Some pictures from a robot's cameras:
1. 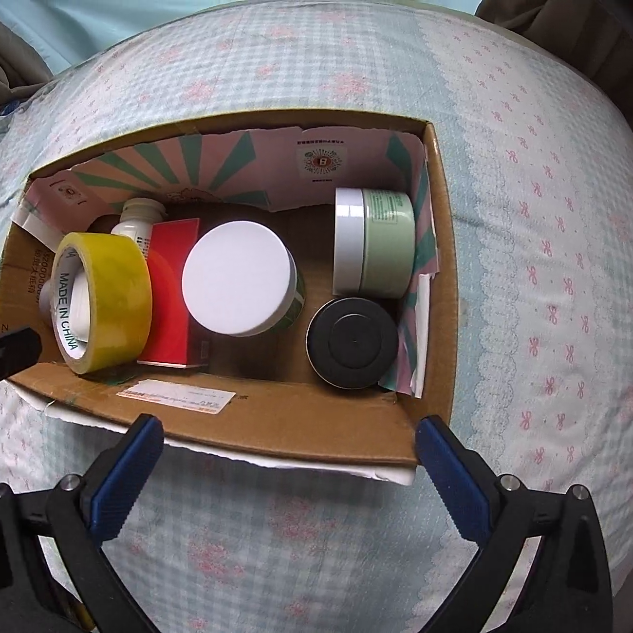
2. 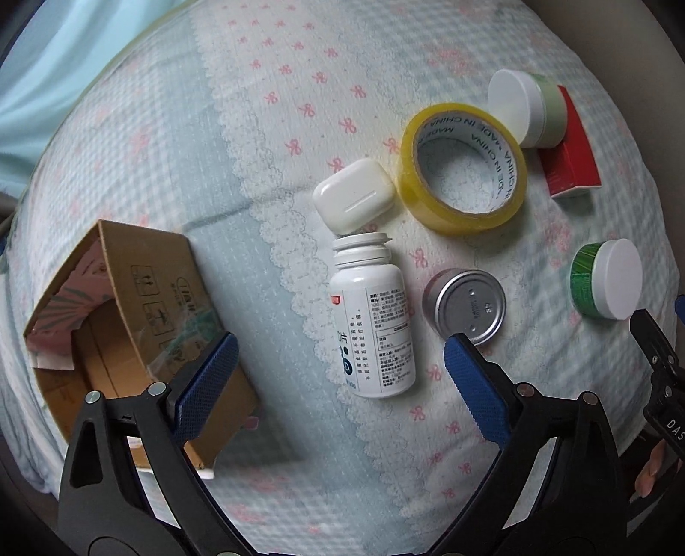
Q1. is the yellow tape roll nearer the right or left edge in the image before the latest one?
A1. Left

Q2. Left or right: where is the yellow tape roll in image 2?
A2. Right

